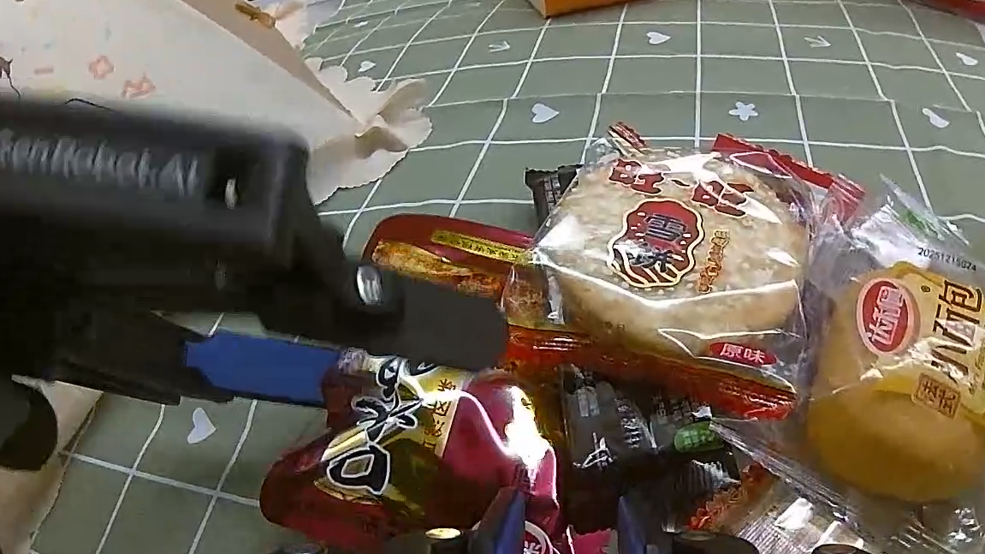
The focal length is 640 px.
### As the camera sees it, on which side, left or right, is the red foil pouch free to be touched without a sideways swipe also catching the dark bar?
left

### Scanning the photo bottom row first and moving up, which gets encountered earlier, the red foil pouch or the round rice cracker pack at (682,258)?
the red foil pouch

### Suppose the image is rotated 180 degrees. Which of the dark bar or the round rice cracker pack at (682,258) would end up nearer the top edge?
the dark bar

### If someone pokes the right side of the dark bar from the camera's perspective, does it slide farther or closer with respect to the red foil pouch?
closer

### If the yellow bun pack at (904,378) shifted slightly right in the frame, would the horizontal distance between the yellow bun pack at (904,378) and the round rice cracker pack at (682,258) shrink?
no

